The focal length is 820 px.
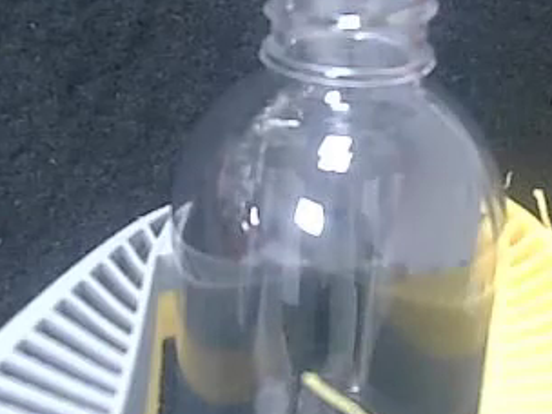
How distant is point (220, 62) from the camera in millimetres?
184

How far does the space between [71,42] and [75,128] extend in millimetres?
20

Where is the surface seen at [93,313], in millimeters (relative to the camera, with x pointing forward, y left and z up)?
(109, 23, -13)

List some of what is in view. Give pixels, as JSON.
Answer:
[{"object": "uncapped bottle", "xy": [349, 95]}]

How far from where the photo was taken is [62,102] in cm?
17.7

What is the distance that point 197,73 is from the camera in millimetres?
183

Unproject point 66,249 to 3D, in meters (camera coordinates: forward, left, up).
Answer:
(0.169, 0.042, -0.008)

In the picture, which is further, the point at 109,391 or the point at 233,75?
the point at 233,75

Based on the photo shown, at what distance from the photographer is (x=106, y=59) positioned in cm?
18.1

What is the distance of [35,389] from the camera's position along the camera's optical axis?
0.321 ft

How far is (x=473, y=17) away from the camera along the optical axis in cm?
19.7

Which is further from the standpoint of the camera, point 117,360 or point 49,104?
point 49,104

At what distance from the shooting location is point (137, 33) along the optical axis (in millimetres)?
183

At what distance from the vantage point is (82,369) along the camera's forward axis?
101 mm

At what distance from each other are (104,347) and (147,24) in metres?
0.099

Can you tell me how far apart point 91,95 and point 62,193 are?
22 mm

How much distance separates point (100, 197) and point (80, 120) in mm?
17
